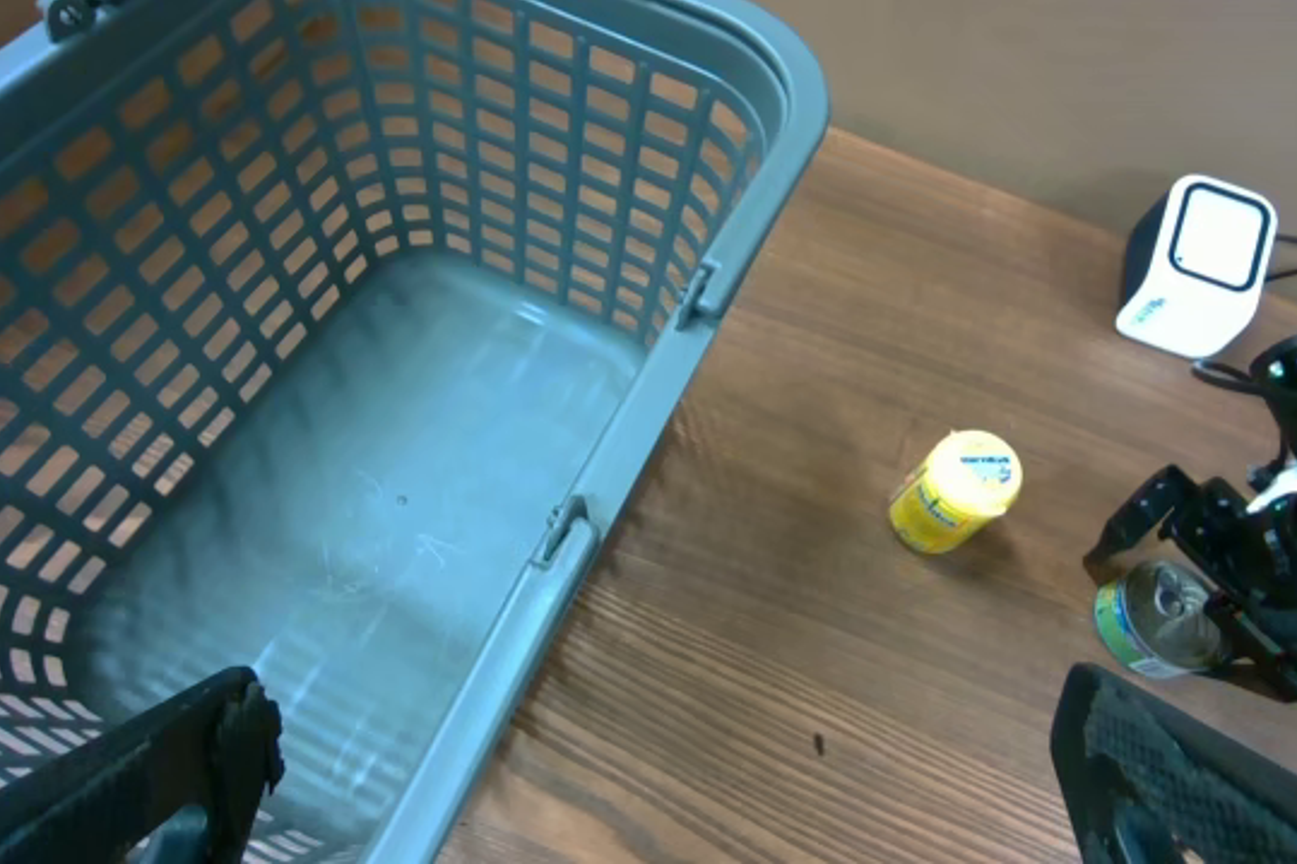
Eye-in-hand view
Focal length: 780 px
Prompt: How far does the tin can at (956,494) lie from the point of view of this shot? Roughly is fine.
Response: 0.48m

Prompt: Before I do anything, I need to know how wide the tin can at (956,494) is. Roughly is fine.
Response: 0.05m

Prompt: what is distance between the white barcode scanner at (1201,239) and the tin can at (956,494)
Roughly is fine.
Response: 0.35m

